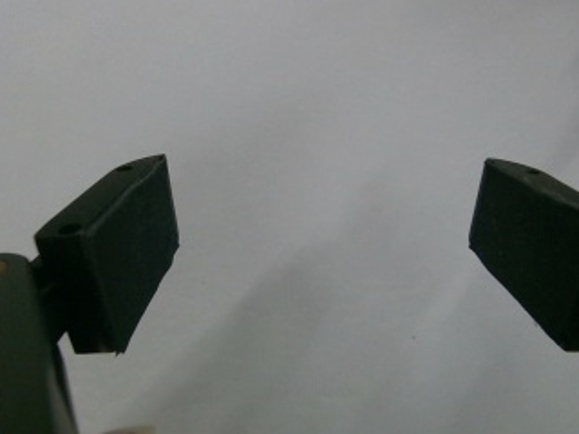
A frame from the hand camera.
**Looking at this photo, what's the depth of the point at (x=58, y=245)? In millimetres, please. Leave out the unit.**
68

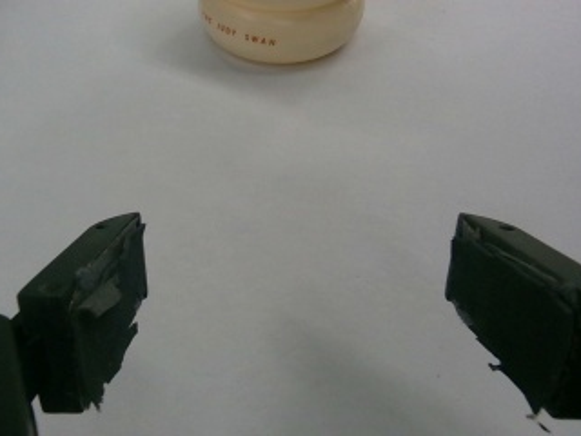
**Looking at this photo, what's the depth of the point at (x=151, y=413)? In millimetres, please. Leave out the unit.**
126

